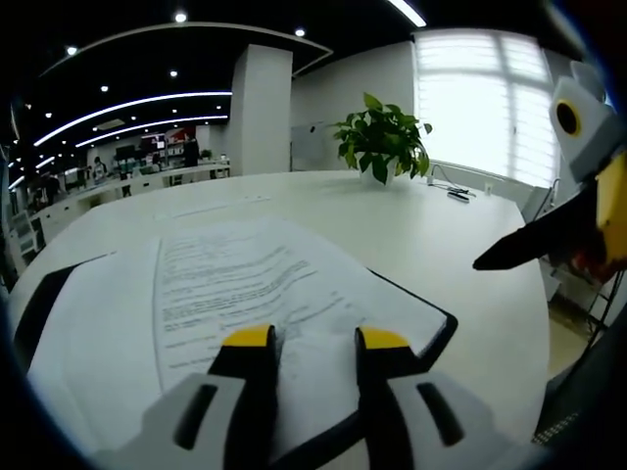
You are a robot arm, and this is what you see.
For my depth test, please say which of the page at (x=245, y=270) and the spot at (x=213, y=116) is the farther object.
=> The spot at (x=213, y=116) is further away.
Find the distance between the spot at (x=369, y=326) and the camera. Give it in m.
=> Depth: 0.12 metres.
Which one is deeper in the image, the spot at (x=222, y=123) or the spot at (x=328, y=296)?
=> The spot at (x=222, y=123) sits farther back.
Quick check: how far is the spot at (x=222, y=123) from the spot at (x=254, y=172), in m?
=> 4.95 metres or so.
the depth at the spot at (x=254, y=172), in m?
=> 2.68 metres or so.
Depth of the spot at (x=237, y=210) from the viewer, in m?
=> It's about 0.40 metres away.
